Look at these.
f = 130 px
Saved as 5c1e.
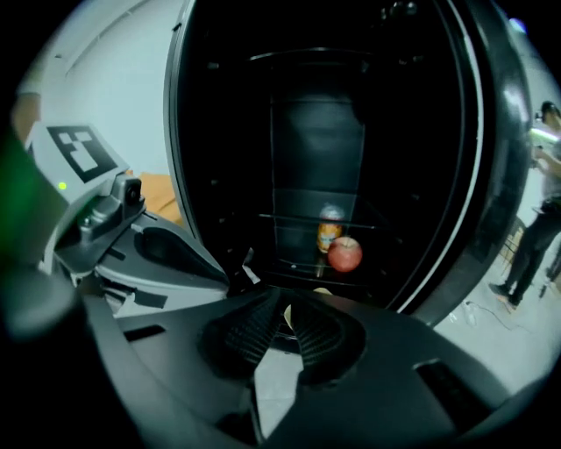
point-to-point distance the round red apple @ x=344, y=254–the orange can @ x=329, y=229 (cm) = 7.1
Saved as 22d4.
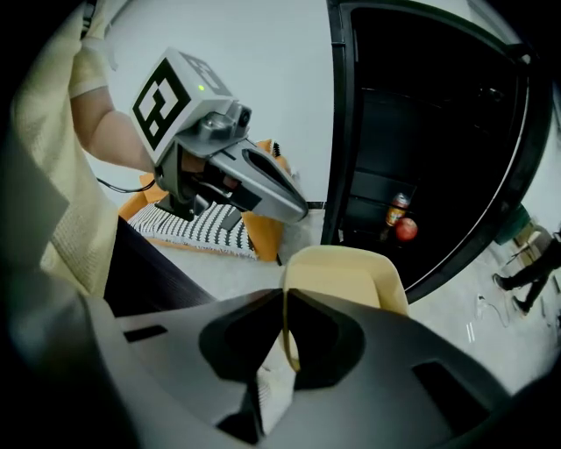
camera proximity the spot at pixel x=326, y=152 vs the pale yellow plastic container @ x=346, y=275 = pale yellow plastic container @ x=346, y=275
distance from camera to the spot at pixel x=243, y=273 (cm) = 83.8
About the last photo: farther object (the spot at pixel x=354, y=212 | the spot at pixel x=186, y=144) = spot at pixel x=354, y=212
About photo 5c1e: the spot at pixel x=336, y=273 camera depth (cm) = 28.6
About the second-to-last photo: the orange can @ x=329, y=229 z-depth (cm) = 30.0
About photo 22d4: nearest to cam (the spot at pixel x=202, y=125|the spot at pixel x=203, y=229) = spot at pixel x=202, y=125
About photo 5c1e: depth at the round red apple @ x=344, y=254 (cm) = 24.9
